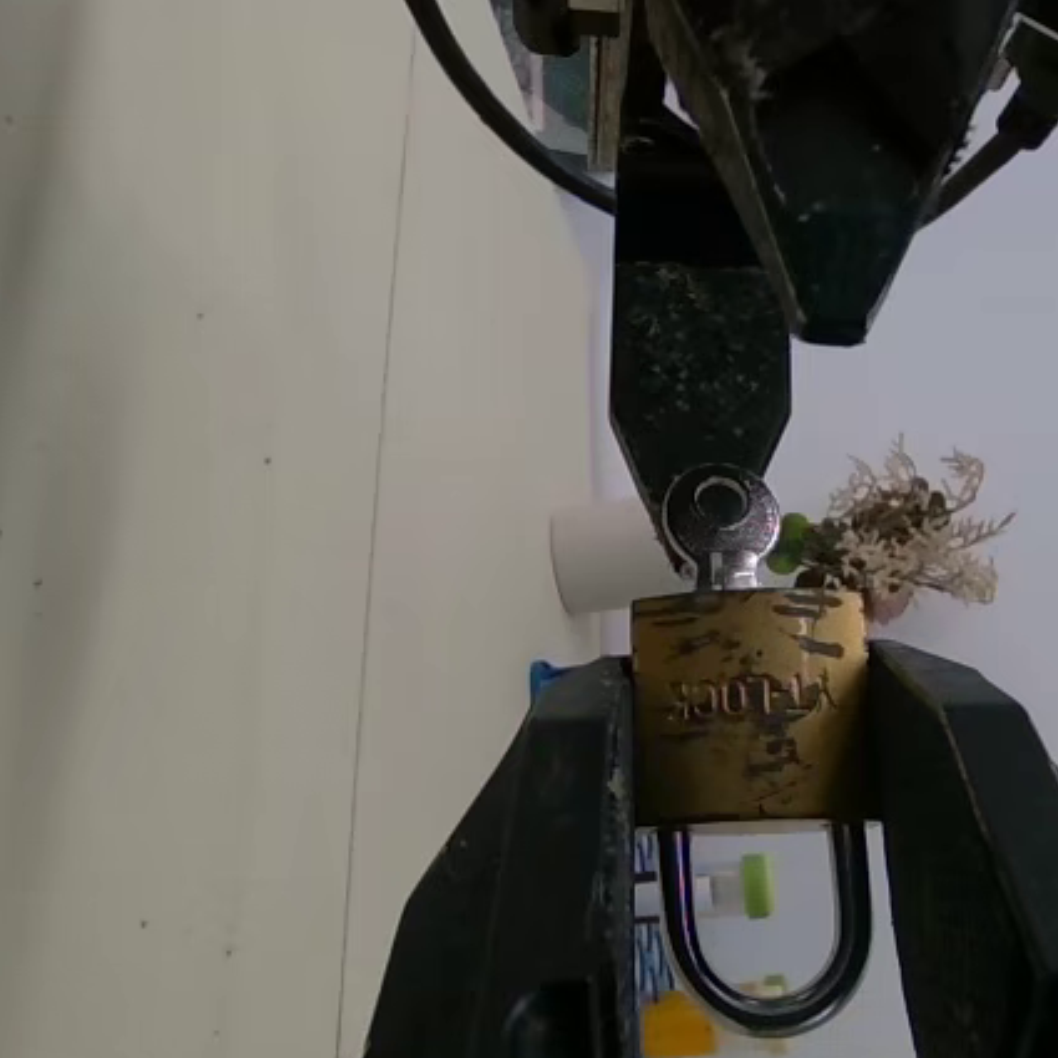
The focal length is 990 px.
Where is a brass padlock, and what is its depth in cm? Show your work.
Position in the image: (745, 673)
Edges: (747, 591), (753, 822)
Size in pixels = sqrt((753 - 747)^2 + (822 - 591)^2) = 231 px
Physical size ≈ 2.2 cm
Distance = focal length * physical size / size in pixels = 990 * 2.2 / 231 = 9.4 cm
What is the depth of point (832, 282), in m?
0.085
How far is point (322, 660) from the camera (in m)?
0.312
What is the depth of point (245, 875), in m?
0.258
